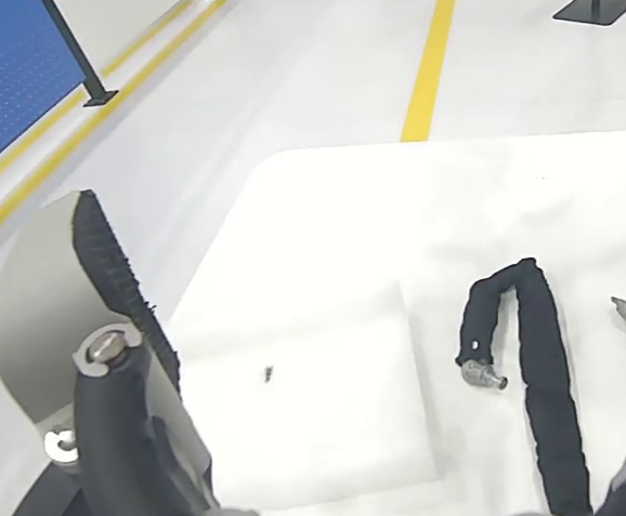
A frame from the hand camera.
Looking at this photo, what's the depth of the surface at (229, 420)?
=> It's about 44.5 cm away.
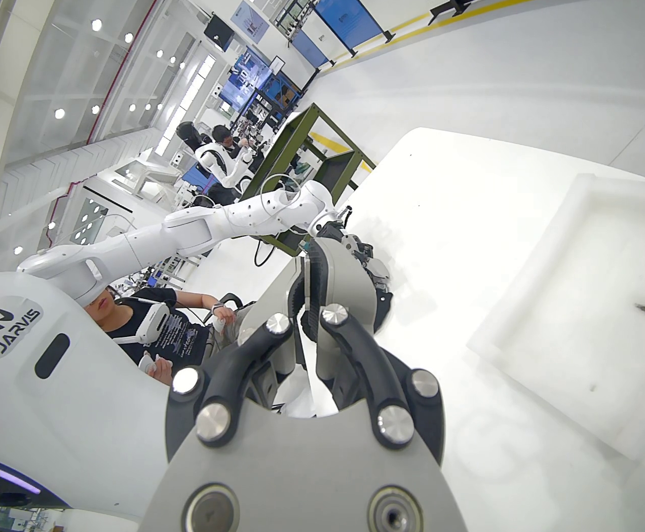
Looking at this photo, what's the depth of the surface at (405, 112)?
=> It's about 180.1 cm away.
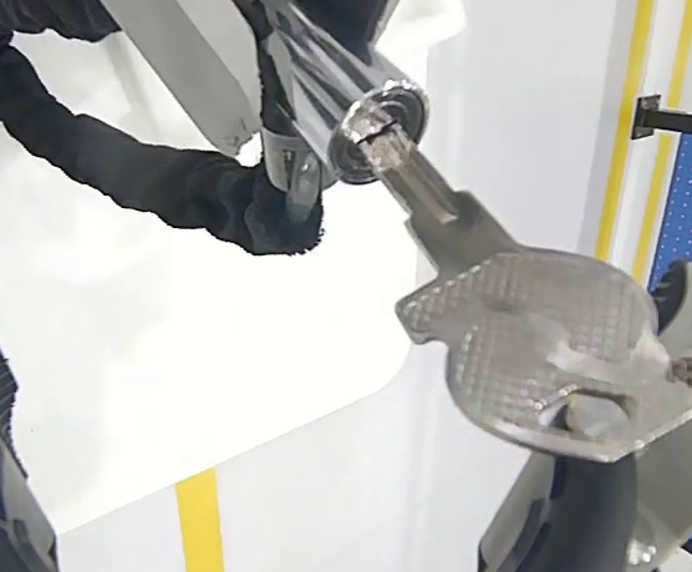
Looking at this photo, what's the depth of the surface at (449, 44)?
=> It's about 136.3 cm away.
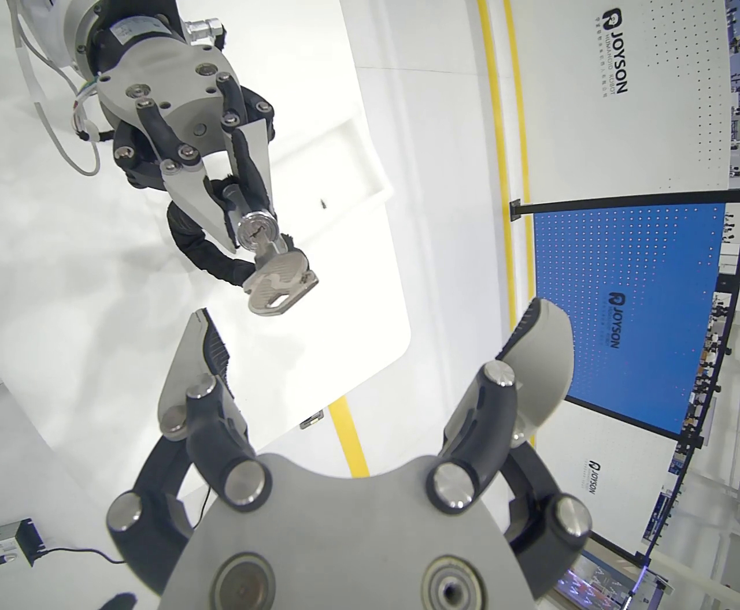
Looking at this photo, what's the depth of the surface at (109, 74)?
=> It's about 13.8 cm away.
